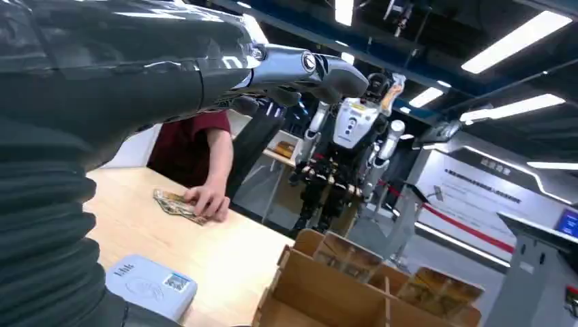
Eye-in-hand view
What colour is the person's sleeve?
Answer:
The sleeve is dark red.
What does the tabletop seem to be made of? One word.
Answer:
Wood
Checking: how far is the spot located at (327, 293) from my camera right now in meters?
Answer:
0.269 m.
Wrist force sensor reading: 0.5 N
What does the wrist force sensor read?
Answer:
It reads 0.5 N.
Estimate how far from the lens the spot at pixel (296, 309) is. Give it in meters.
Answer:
0.276 m.
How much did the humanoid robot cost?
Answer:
I can't tell its cost from the photo.
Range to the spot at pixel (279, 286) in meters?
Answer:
0.276 m.
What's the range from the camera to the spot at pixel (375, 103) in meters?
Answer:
2.522 m.
